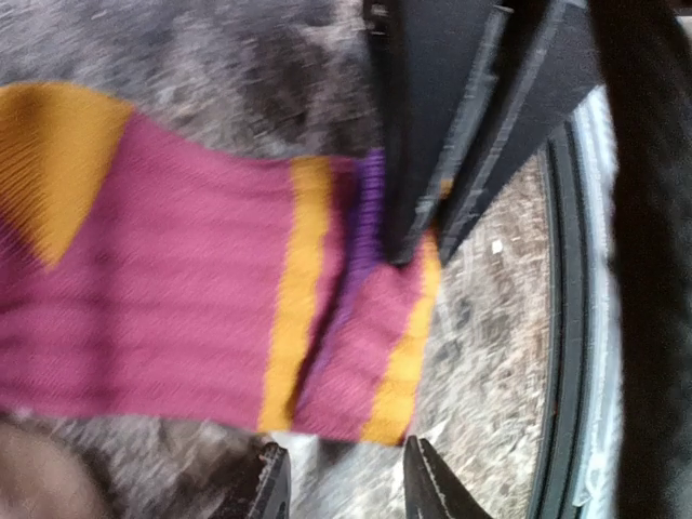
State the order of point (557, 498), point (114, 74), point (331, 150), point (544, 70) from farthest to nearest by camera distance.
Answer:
point (557, 498) > point (331, 150) > point (114, 74) > point (544, 70)

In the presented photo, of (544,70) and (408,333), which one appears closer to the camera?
(544,70)

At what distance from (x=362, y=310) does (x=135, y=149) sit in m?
0.069

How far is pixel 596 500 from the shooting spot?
0.593ft

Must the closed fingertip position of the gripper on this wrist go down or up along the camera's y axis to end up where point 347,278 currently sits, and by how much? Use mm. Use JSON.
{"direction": "up", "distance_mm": 50}

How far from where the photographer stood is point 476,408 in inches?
5.19

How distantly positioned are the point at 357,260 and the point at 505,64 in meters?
0.059

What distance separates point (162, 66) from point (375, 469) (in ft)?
0.470

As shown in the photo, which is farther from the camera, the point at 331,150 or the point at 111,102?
the point at 331,150

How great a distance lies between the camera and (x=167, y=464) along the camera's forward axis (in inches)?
3.23

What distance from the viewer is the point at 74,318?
6.8 cm

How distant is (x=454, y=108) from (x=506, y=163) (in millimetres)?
19

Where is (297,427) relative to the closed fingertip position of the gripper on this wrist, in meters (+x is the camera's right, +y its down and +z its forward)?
(-0.013, -0.011, -0.003)

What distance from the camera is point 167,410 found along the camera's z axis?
0.250 ft

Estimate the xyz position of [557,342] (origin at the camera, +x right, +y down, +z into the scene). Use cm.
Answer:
(11.1, 4.1, 16.2)

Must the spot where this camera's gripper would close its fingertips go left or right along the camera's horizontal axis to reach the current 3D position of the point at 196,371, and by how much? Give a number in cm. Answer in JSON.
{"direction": "left", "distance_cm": 3.6}

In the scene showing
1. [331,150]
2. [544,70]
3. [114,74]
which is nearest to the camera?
[544,70]

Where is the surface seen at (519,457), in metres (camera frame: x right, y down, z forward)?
(0.086, 0.093, 0.144)

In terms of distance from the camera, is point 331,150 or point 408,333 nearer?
point 408,333

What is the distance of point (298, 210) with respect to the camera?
0.095 meters

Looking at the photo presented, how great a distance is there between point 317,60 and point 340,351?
95 mm

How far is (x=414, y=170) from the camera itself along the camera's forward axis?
0.075 metres

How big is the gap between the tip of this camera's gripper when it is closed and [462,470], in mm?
66

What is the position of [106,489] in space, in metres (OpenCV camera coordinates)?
(-0.062, 0.061, 0.073)

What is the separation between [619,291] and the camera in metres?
0.198

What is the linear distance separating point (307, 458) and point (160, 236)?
0.075 m

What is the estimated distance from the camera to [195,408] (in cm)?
8.0
